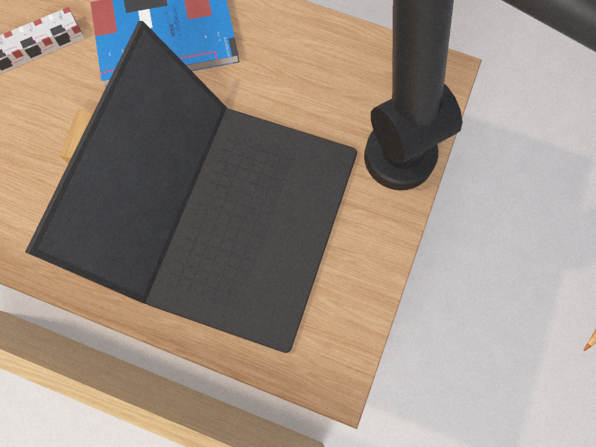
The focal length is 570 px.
What distance separates the laptop @ (194, 202) from the camera? (in inches) Just the number. -> 35
Find the depth of point (328, 209). (in inches) Just the number. -> 34
How far off is point (151, 177) from whoever took this picture? (in inches) Just the number. -> 32
Depth to point (220, 237), please. (in inches) Just the number. -> 34
